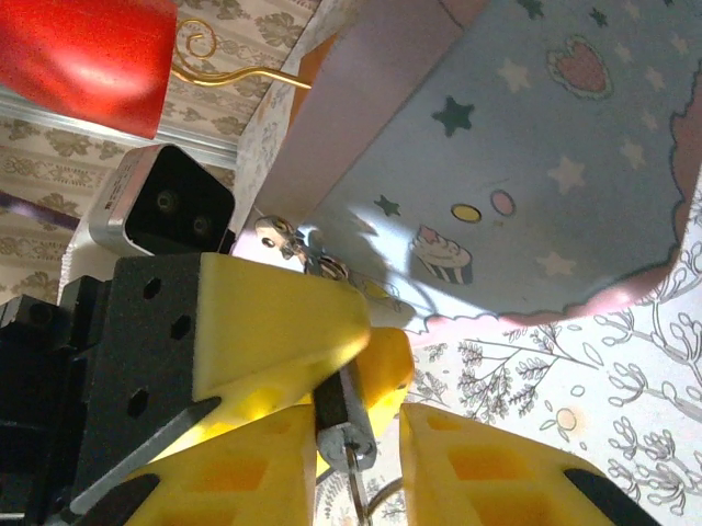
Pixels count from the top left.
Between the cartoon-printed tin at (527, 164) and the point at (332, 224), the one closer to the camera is the cartoon-printed tin at (527, 164).
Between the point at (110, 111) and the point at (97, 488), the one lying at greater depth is the point at (110, 111).
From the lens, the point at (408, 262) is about one hundred eight millimetres away.
